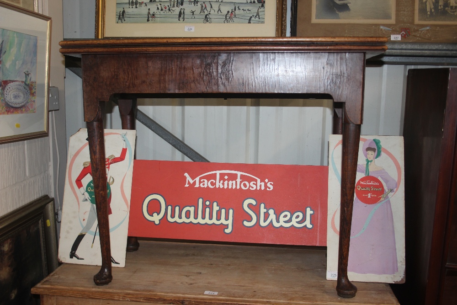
> Camera-to-red advertising sign range in m? Round it. Number only.
1.7
> Camera-to-mahogany table range in m? Round it. Number only.
1.4
> Camera-to-wooden table top located at (226, 44) range in m? Round it. Number only.
1.4
